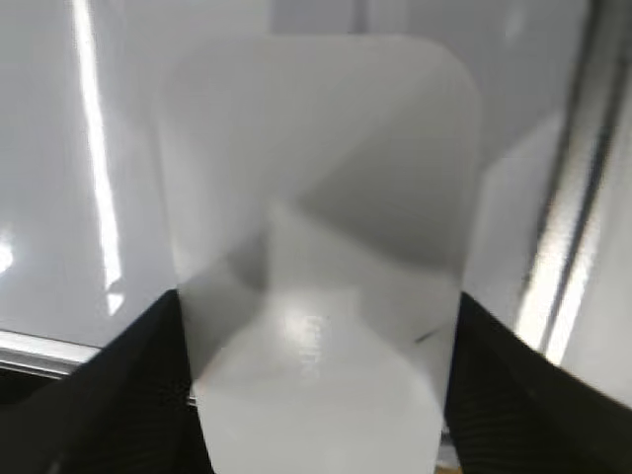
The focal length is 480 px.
Pixel [519, 105] from the eraser @ [316, 247], distance? (Unit: centimetres) Answer: 8.5
Along the viewing direction, how far away is the eraser @ [316, 247]? (Unit: centimetres) Answer: 10.1
Between pixel [22, 107] and pixel [319, 158], which is further from where the shot was taken? Answer: pixel [22, 107]
How far is pixel [519, 105] from me, looking through this camera? (Unit: centimetres) Answer: 14.6
camera-to-pixel [579, 376] minus camera-to-pixel [189, 276]? (Unit: centimetres) Answer: 8.5
How far into the scene is pixel [572, 247], counting from the camera? (Unit: centimetres) Answer: 16.3
Along the viewing direction, how far away is pixel [499, 262]? (Unit: centimetres) Answer: 16.9
